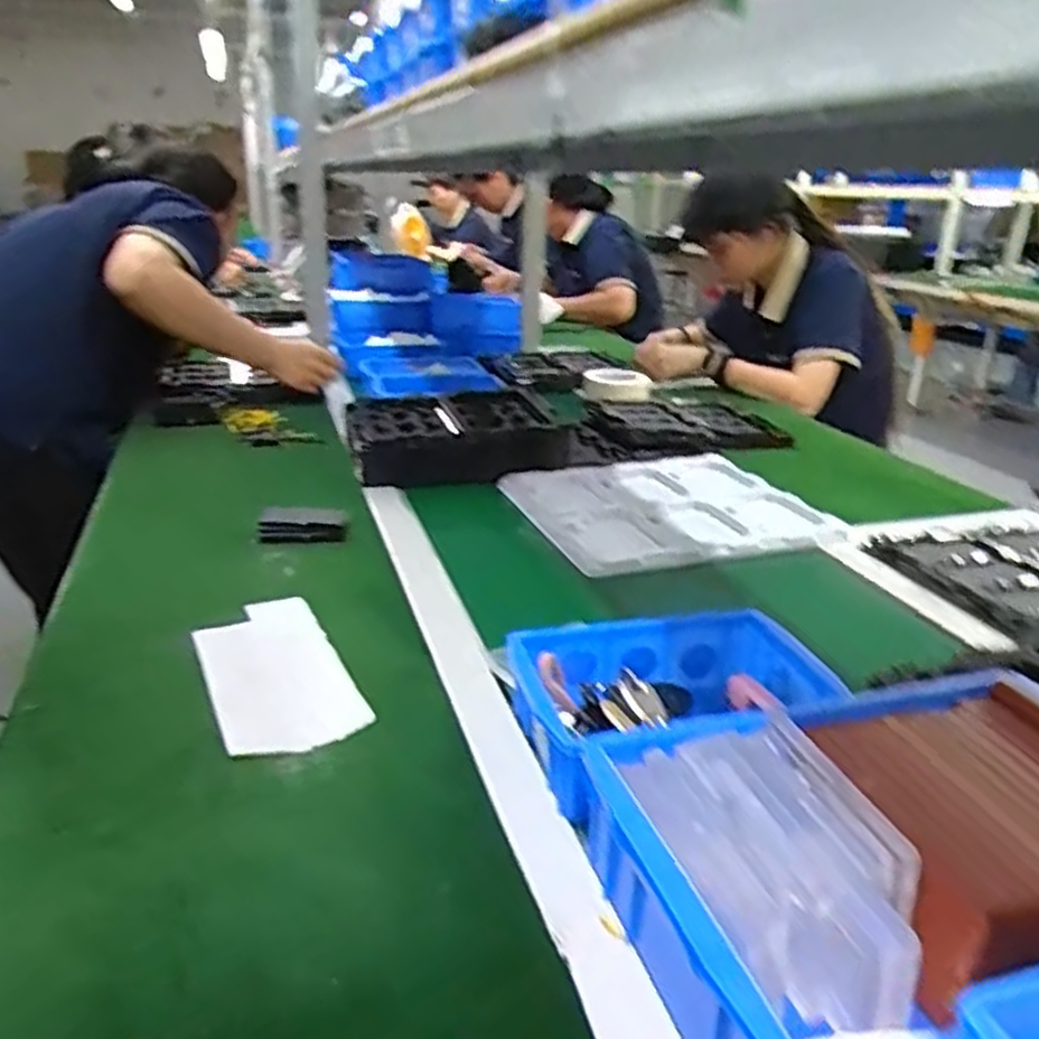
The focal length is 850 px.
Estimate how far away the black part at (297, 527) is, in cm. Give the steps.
Edge pixels: (257, 524), (348, 524)
Physical size ≈ 9.5 cm
Apparent size = 348 - 257 = 91 px
Depth = focal length * physical size / apparent size = 850 * 9.5 / 91 = 88.7 cm
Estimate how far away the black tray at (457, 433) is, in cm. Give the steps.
Edge pixels: (347, 447), (569, 431)
Physical size ≈ 30.5 cm
Apparent size = sqrt((569 - 347)^2 + (447 - 431)^2) = 223 px
Depth = focal length * physical size / apparent size = 850 * 30.5 / 223 = 116.3 cm
